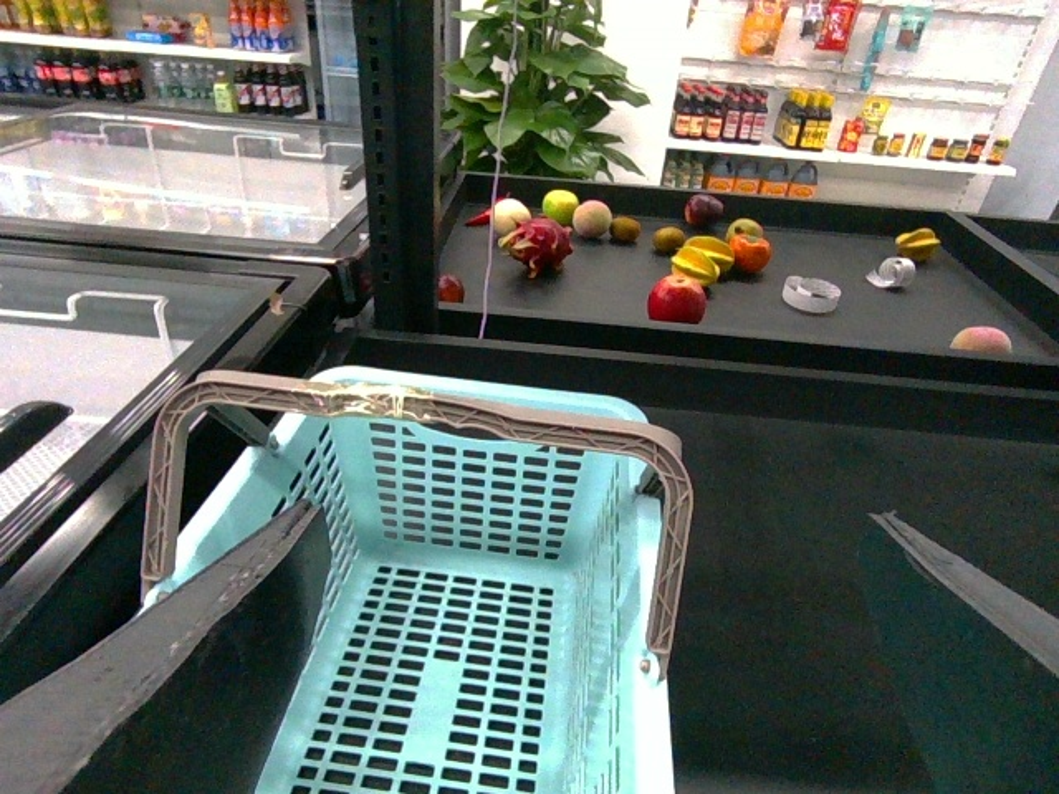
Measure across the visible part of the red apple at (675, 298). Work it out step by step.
Real span ≈ 9.3 cm
Endpoints: (649, 296), (705, 301)
Span in the image = √((705 − 649)² + (301 − 296)²) = 56 px
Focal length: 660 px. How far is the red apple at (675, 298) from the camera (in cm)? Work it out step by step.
Depth = focal length × real span / span in the image = 660 × 9.3 / 56 = 109.6 cm
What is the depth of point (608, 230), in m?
1.52
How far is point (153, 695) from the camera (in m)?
0.06
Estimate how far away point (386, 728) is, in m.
0.52
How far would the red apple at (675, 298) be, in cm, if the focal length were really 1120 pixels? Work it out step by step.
Depth = focal length × real span / span in the image = 1120 × 9.3 / 56 = 186.0 cm
